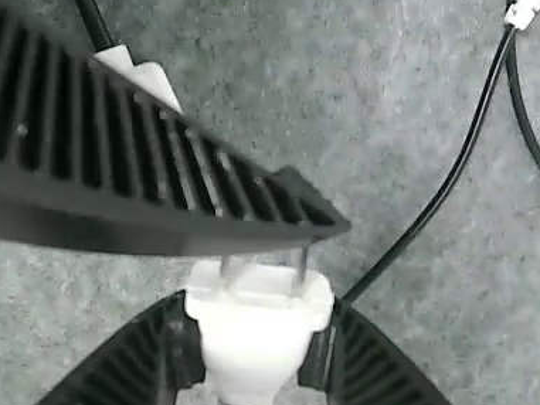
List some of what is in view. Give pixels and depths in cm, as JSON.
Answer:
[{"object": "small white moulded two-prong plug", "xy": [248, 368], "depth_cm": 11.5}]

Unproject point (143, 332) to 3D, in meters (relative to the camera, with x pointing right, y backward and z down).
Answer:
(-0.022, -0.111, 0.022)

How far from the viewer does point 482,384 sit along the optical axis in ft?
0.844

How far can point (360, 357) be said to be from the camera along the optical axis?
10.7 centimetres

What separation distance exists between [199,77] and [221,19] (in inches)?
0.78

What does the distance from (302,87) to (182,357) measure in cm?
12.6

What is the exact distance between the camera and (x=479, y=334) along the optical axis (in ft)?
0.824

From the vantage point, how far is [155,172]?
0.253 feet

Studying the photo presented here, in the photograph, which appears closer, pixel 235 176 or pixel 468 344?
pixel 235 176

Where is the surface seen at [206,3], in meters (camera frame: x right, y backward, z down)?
(-0.020, -0.204, -0.063)

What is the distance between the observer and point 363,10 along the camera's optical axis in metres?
0.212

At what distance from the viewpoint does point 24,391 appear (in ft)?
0.742

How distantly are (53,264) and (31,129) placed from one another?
0.512 feet

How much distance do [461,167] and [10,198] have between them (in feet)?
0.608

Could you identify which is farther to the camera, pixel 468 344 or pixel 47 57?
pixel 468 344

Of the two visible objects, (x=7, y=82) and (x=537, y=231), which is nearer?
(x=7, y=82)

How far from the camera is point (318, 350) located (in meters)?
0.115

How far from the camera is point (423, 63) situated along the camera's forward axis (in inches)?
8.65
